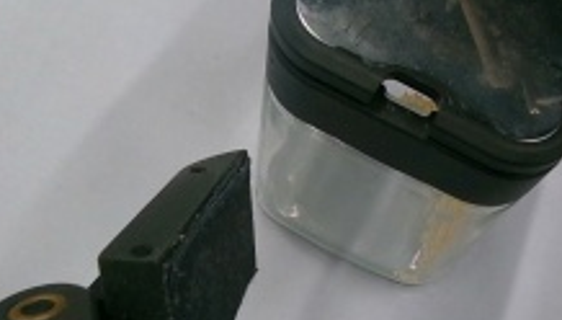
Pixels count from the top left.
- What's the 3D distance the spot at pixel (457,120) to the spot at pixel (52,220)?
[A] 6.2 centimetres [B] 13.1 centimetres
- B
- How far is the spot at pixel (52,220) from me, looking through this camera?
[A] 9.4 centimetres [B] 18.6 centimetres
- B
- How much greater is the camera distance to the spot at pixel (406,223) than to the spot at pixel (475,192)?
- 2.5 centimetres
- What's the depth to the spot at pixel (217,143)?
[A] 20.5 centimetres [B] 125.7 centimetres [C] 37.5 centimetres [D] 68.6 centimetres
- A
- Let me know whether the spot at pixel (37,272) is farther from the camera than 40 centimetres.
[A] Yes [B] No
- B
